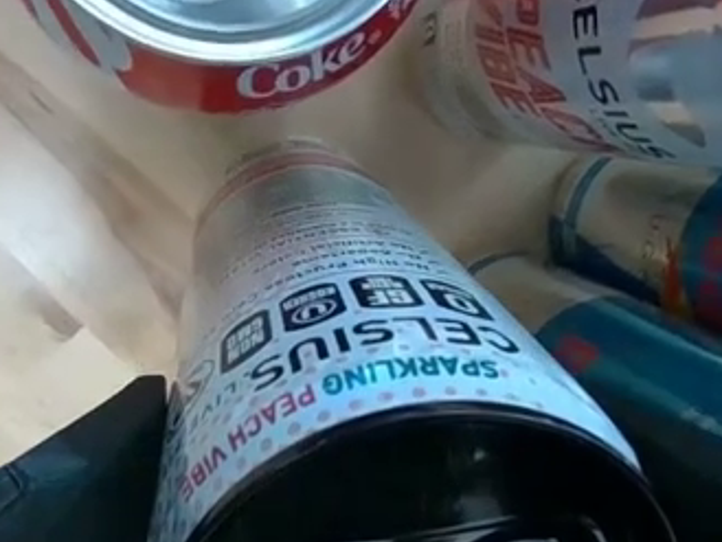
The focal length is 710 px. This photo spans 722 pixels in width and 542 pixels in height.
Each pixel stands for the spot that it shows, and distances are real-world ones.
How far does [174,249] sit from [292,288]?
173 mm

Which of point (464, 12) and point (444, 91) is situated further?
point (444, 91)

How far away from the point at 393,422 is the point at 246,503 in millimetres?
16

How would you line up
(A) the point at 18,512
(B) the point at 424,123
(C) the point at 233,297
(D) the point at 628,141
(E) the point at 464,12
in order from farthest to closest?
1. (B) the point at 424,123
2. (E) the point at 464,12
3. (D) the point at 628,141
4. (C) the point at 233,297
5. (A) the point at 18,512

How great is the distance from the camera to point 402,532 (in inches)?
2.79

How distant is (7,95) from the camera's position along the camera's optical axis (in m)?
0.232

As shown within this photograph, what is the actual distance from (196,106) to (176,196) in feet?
0.520

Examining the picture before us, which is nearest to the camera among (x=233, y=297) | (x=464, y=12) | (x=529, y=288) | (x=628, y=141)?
(x=233, y=297)

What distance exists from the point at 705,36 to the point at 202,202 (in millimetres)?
188

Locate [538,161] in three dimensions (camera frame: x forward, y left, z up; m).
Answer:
(0.232, -0.056, 0.035)

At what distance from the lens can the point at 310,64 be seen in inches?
3.73

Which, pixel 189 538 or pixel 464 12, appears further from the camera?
pixel 464 12

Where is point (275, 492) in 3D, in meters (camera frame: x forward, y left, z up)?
(0.066, 0.008, -0.021)

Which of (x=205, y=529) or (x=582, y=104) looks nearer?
(x=205, y=529)

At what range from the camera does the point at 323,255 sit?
0.099m

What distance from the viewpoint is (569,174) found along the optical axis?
23.2cm

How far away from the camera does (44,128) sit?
0.237 m

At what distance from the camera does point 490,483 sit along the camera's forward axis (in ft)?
0.235

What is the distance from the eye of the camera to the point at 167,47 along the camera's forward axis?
84 millimetres

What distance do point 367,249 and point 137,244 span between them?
17.1 cm

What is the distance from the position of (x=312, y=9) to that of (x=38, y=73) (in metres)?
0.180

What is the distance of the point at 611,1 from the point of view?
0.112 metres

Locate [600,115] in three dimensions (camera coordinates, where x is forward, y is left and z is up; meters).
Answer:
(0.129, -0.042, 0.027)
